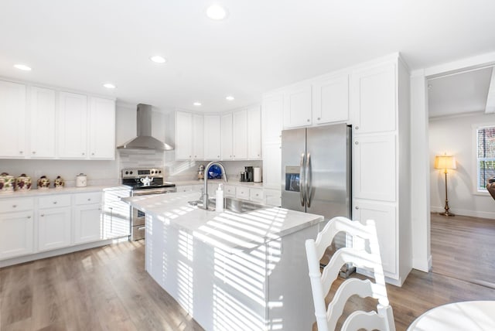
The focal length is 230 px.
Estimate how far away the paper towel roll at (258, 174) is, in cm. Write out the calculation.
Endpoints: (257, 166), (257, 182)
Physical span ≈ 31.5 cm
Apparent span = 182 - 166 = 16 px
Depth = focal length × physical span / apparent span = 230 × 31.5 / 16 = 452.8 cm
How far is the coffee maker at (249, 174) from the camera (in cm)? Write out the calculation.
Endpoints: (249, 166), (249, 182)
Physical span ≈ 32.4 cm
Apparent span = 182 - 166 = 16 px
Depth = focal length × physical span / apparent span = 230 × 32.4 / 16 = 465.8 cm
